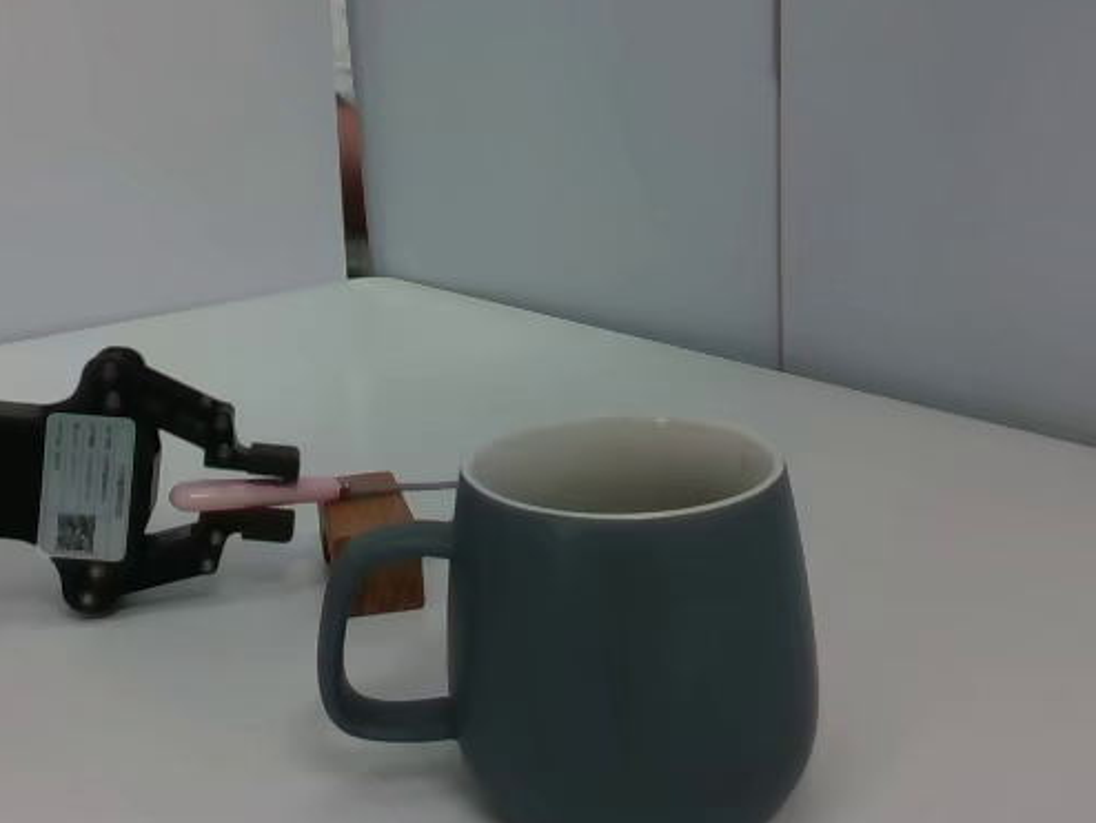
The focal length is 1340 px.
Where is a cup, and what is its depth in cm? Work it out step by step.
Pixel: (631, 699)
Opposite edges: (320, 630), (810, 630)
Size in pixels = 810 - 320 = 490 px
Actual size ≈ 11.8 cm
Depth = focal length * actual size / size in pixels = 1340 * 11.8 / 490 = 32.3 cm
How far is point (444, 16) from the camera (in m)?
0.90
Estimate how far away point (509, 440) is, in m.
0.35
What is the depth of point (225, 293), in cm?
97.6
